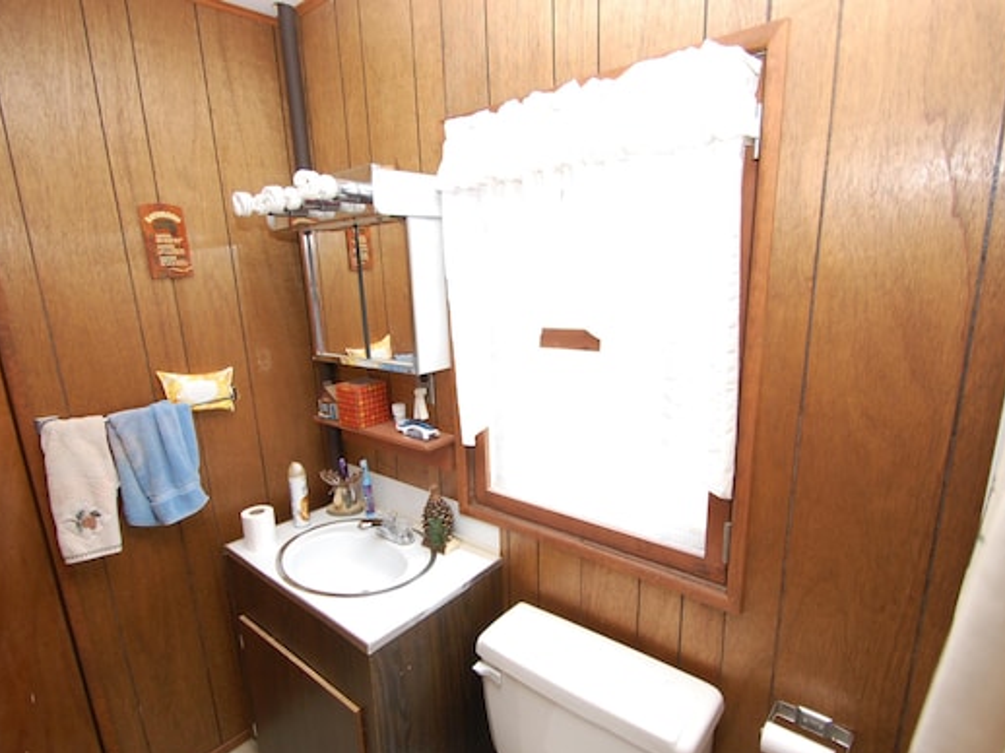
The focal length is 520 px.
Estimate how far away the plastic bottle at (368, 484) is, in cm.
177.1
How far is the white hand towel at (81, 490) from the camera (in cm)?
139.4
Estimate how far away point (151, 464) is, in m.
1.50
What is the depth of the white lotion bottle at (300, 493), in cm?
178.9
